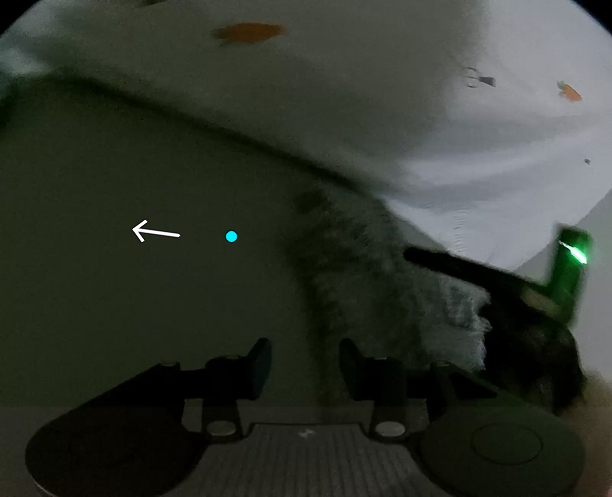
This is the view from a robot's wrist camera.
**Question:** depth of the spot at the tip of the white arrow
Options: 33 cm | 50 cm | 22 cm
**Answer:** 22 cm

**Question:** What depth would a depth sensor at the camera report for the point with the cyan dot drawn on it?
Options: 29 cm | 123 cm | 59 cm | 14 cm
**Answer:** 29 cm

